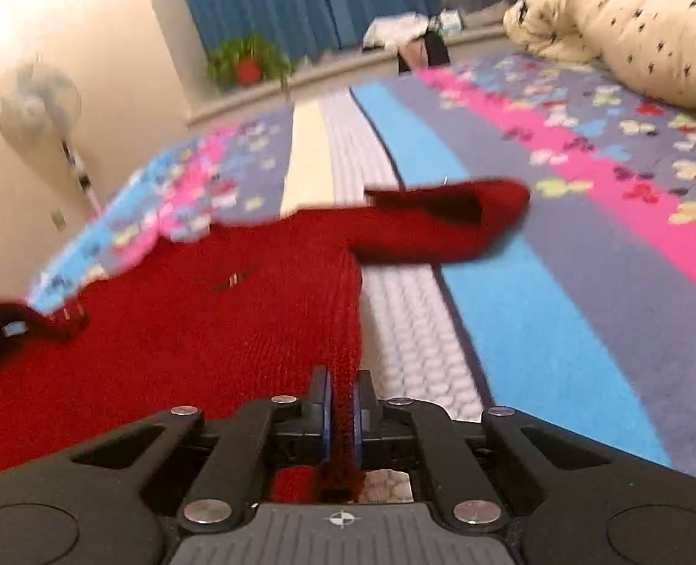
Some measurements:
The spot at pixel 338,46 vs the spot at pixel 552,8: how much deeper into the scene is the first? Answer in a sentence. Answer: The spot at pixel 338,46 is farther by 1.34 m.
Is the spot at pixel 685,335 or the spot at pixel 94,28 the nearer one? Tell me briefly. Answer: The spot at pixel 685,335.
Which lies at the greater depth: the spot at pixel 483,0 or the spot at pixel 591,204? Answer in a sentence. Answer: The spot at pixel 483,0 is more distant.
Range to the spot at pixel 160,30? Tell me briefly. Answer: Roughly 1.80 m from the viewpoint.
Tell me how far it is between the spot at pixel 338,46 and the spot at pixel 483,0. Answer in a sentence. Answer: The distance is about 0.92 m.
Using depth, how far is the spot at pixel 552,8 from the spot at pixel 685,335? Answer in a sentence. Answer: They're about 1.22 m apart.
